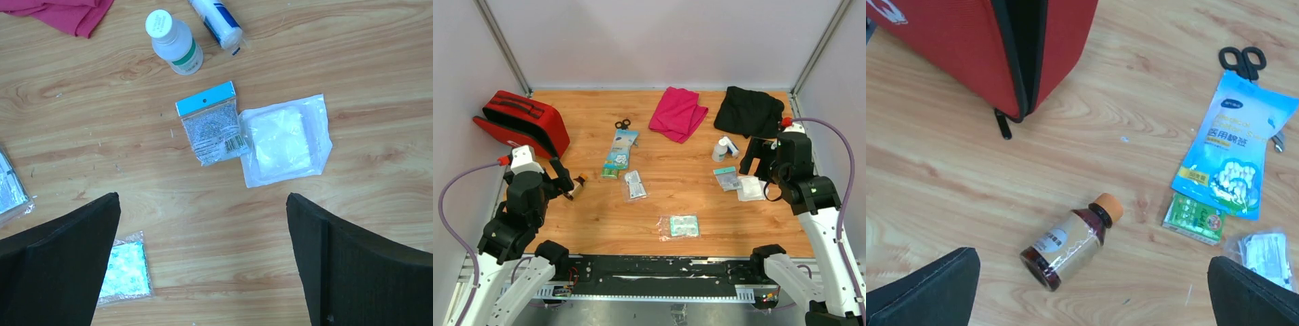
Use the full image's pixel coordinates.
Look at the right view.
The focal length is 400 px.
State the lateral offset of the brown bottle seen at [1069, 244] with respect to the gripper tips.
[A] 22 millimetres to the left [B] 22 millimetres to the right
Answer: [A]
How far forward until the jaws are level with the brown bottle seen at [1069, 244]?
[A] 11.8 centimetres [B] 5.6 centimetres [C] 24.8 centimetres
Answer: [A]
